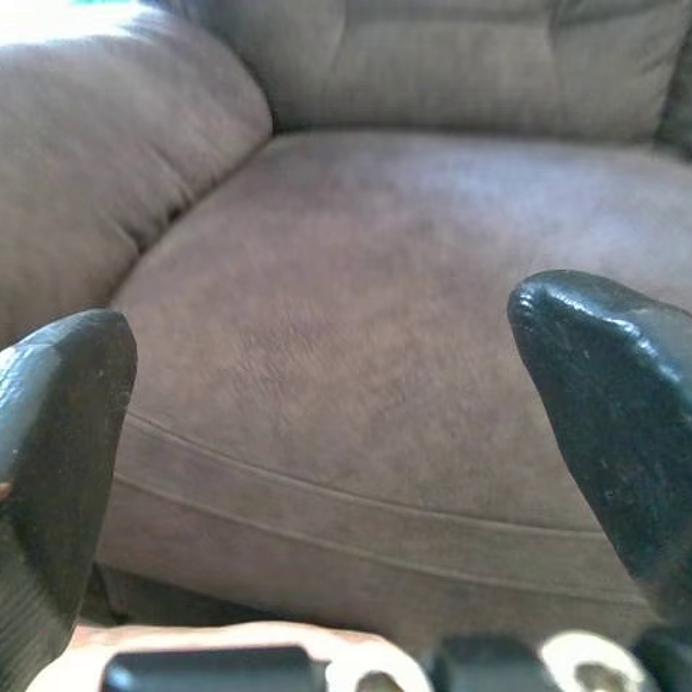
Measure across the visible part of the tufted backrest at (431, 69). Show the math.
Physical size ~ 46.4 cm
Endpoints: (251, 69), (672, 69)
Size in the image = 672 - 251 = 421 px
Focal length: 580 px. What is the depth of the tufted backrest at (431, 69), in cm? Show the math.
Depth = focal length * physical size / size in the image = 580 * 46.4 / 421 = 63.9 cm
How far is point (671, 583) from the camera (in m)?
0.07
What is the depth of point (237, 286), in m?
0.39
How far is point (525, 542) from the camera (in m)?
0.31
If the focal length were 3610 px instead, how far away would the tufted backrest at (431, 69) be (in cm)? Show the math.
Depth = focal length * physical size / size in the image = 3610 * 46.4 / 421 = 397.9 cm
